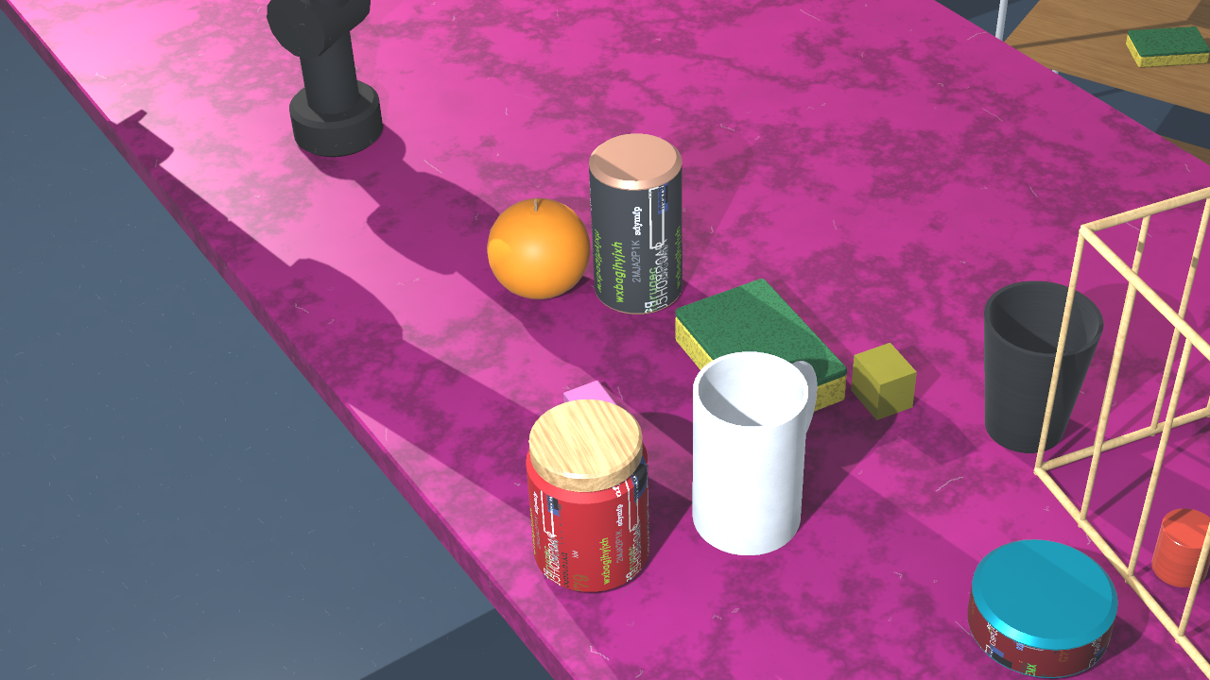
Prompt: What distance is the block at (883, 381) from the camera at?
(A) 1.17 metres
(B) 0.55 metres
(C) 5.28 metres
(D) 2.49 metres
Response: A

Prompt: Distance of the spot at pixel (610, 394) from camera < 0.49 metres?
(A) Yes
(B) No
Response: B

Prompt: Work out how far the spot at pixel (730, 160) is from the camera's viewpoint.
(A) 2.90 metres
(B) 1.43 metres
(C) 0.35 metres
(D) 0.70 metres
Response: B

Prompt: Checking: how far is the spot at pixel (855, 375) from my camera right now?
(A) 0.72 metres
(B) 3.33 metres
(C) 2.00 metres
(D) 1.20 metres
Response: D

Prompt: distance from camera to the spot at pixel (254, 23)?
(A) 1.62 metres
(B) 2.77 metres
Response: A

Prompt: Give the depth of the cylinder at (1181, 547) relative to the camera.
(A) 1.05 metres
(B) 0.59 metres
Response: A

